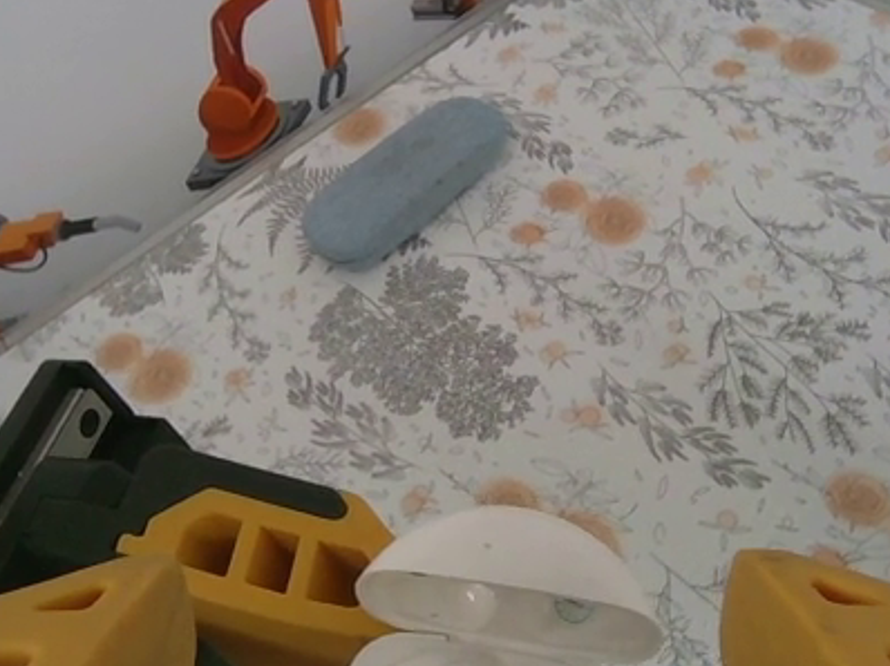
Want the patterned cloth seen at x=803, y=278 closer to the image centre? Push it from which side, left or right?
(A) left
(B) right
Answer: B
Compared with panning right, does panning the camera left carry more or less chance of the patterned cloth seen at x=803, y=278 blocking the middle of the view?
(A) more
(B) less
Answer: B
